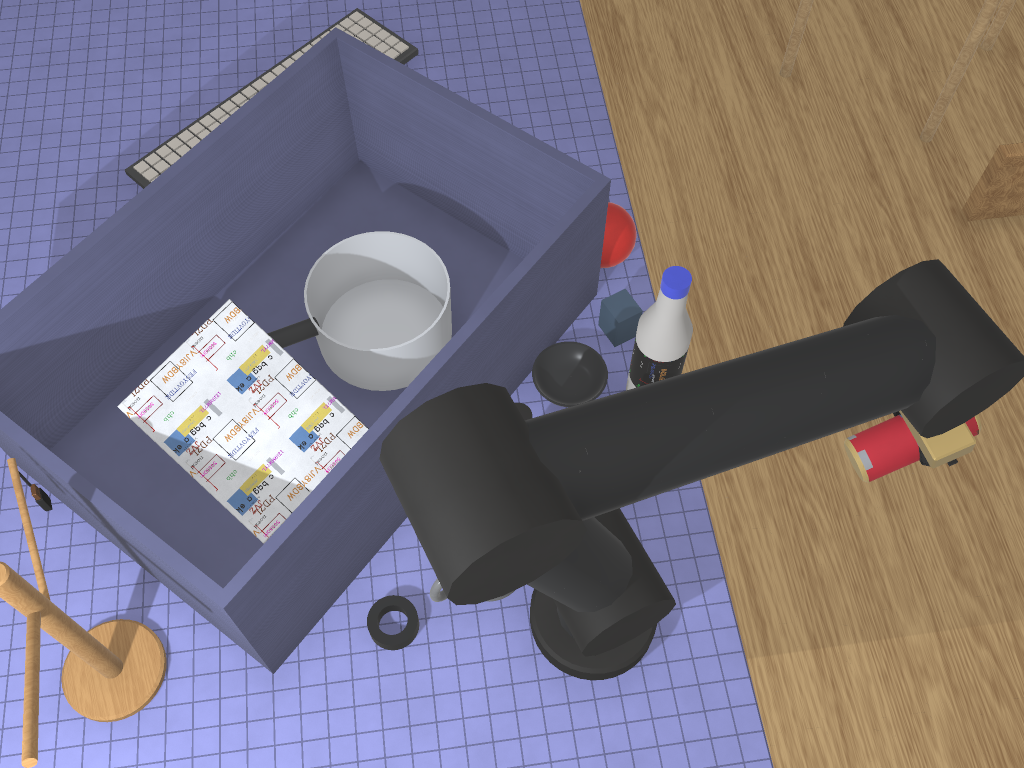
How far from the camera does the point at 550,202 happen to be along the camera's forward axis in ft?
4.022

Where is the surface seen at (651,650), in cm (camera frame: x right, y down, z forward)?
(14.8, 28.2, 110.7)

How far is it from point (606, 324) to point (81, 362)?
61.3cm

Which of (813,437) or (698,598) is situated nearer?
(813,437)

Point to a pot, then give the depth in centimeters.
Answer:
(376, 309), 131.5 centimeters

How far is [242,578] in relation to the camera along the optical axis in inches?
36.11

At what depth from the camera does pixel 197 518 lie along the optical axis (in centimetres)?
117.8

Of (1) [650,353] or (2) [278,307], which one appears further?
(2) [278,307]

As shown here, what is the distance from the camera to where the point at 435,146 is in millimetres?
1293

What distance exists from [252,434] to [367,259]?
31.7 cm

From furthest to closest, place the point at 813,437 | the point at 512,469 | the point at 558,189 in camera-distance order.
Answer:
the point at 558,189 → the point at 813,437 → the point at 512,469

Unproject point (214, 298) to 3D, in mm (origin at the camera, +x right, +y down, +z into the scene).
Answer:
(-377, -108, 1328)

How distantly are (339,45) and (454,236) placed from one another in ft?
0.908

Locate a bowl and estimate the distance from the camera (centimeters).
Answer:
[569, 374], 127.1 centimeters

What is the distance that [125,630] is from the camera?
1103mm

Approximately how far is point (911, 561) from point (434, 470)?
1583 mm

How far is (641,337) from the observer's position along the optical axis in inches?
44.85

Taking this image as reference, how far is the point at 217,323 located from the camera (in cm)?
108.7

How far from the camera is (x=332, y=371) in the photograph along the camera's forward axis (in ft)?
4.180
